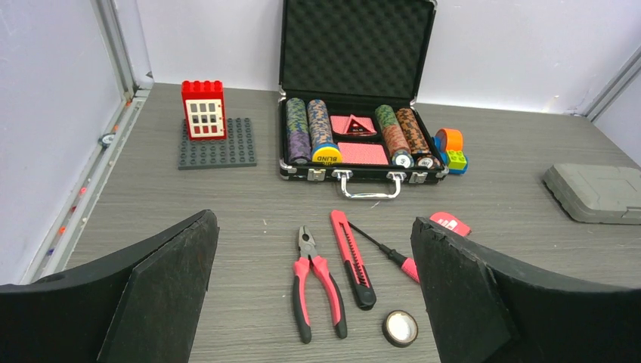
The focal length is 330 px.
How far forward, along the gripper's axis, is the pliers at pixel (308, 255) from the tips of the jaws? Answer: 0.129 meters
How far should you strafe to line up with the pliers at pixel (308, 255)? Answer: left 0.013 meters
